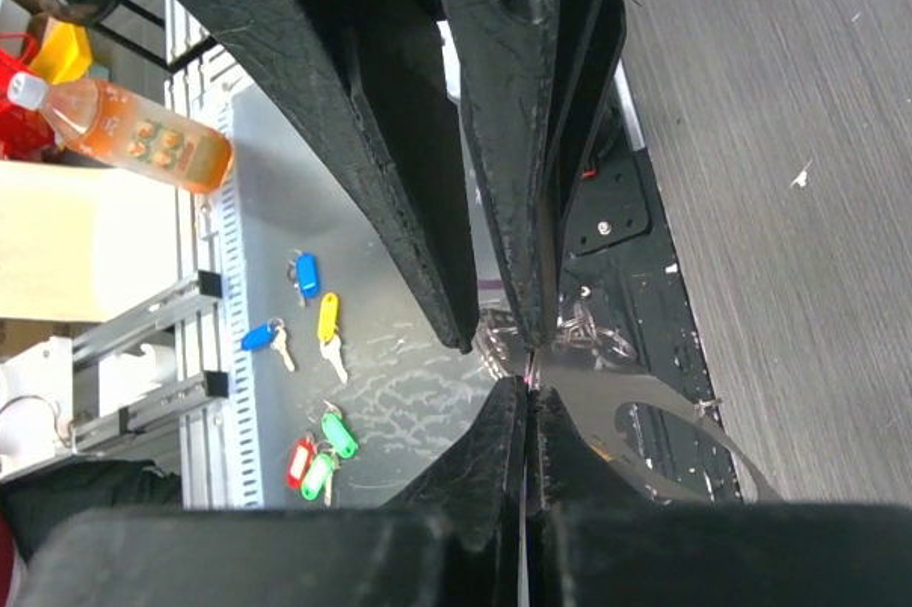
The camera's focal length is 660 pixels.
Q: If you covered the right half of this photo with your hand, would most of the key at (278, 329) still be visible?
1) no
2) yes
A: 2)
Q: Does nudging the key at (278, 329) on its right side, as the camera sees it, move it closer or farther, relative to the orange bottle at (114, 126)?
1) closer
2) farther
A: 1)
